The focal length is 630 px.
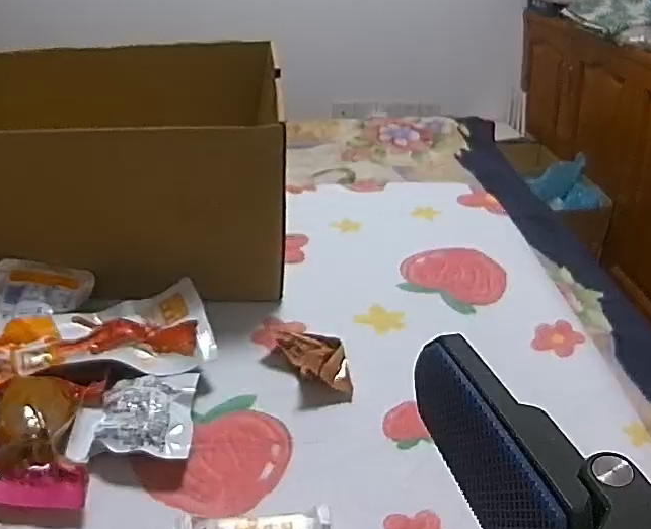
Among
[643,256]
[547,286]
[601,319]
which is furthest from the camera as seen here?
[643,256]

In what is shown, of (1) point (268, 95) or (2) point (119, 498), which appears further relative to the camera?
(1) point (268, 95)

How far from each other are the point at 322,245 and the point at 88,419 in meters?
0.238

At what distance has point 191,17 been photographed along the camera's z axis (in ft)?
6.702

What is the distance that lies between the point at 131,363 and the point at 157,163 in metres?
0.114

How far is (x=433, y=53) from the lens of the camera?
7.309ft

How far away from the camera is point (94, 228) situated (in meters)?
0.364

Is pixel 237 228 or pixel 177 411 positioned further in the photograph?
pixel 237 228

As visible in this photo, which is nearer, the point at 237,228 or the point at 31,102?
the point at 237,228

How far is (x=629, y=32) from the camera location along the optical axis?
5.203ft

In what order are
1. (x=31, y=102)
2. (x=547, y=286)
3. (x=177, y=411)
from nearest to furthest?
(x=177, y=411) → (x=547, y=286) → (x=31, y=102)

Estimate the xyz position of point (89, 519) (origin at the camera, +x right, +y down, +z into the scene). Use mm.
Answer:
(-97, 119, 250)

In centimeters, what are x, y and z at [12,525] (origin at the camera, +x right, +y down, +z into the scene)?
(-13.0, 12.4, 23.9)

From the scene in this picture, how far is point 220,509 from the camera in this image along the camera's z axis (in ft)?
0.874

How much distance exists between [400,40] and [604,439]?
2.091 m

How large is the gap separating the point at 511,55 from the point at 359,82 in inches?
24.62

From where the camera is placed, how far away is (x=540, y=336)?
37.8 cm

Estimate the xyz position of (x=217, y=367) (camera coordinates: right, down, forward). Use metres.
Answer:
(-0.059, 0.059, 0.350)

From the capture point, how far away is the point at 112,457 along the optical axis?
28.4 cm

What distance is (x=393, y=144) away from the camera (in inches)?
58.12

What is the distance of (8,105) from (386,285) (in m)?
0.399

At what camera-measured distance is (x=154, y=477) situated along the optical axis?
277 millimetres

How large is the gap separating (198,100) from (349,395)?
339 mm
